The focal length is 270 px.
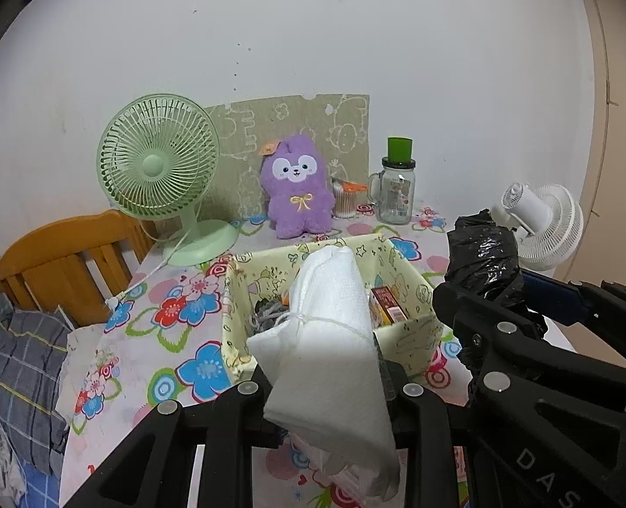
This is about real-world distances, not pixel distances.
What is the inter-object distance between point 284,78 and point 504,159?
70.2cm

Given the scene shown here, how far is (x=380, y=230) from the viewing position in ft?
1.81

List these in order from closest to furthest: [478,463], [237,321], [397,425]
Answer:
[478,463], [397,425], [237,321]

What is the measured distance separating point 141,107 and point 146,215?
184 mm

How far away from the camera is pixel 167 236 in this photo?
0.61 metres

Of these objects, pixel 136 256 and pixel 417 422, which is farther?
pixel 136 256

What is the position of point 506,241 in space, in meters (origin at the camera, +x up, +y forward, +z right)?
(0.007, 0.107, 0.095)

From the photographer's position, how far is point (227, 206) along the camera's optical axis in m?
0.63

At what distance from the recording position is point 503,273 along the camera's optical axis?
100 millimetres

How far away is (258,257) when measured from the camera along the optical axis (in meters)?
0.31

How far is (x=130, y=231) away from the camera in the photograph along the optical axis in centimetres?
56.5

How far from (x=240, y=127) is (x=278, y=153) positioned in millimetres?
118

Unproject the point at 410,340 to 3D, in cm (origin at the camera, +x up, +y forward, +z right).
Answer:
(-7.4, 21.1, 8.3)

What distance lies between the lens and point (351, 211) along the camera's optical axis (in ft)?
2.00

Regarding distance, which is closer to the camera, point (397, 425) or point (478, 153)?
point (397, 425)

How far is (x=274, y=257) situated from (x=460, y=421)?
0.28 meters

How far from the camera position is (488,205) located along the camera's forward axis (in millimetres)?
744
